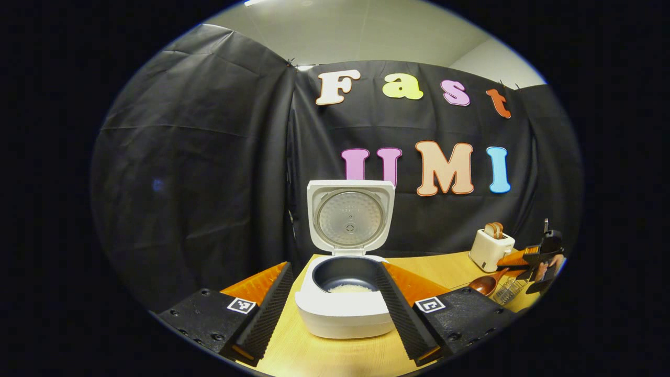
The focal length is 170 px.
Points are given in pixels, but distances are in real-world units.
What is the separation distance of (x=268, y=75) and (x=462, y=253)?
1435 millimetres

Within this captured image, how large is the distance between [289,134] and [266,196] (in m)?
0.404

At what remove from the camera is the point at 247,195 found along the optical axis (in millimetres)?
603

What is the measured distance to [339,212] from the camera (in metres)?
0.439

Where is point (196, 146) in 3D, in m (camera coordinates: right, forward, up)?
(-0.428, 0.365, 0.153)

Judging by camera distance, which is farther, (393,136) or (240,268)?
(393,136)

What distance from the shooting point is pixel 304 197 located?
0.846 m

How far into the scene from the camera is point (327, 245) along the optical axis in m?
0.474

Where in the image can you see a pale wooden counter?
(335, 356)

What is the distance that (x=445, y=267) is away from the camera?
510mm

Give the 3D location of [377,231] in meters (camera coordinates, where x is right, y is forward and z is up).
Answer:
(0.113, 0.437, -0.126)

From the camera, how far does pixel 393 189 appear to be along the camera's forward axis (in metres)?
0.402

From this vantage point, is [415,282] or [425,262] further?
[425,262]

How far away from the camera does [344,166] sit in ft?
2.860

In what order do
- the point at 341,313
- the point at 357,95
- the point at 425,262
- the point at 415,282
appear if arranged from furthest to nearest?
1. the point at 357,95
2. the point at 425,262
3. the point at 341,313
4. the point at 415,282

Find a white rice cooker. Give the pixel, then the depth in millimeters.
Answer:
(343, 314), 203 millimeters

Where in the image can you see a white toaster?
(490, 249)

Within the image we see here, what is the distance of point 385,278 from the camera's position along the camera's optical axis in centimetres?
11.3

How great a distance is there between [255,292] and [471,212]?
982 mm

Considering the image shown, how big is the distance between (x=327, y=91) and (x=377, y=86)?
0.307m
